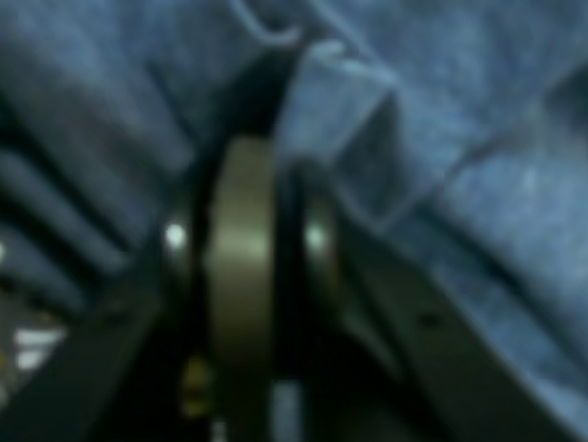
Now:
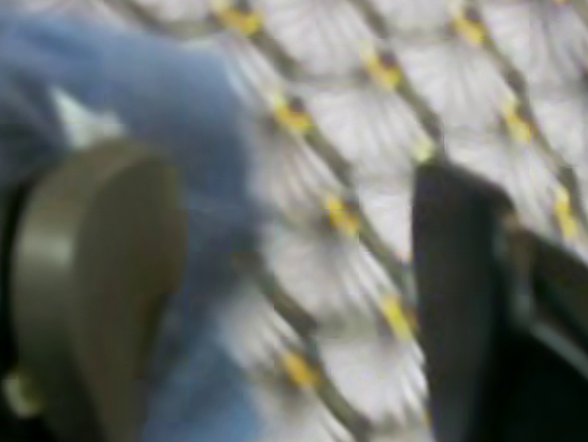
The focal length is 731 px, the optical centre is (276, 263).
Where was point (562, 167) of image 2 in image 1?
out of view
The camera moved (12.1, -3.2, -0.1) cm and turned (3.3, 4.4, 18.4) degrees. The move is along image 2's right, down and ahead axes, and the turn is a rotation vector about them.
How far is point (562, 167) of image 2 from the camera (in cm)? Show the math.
Same point in image 1: out of view, so can't triangulate
Depth by eye ≈ 18.9 cm
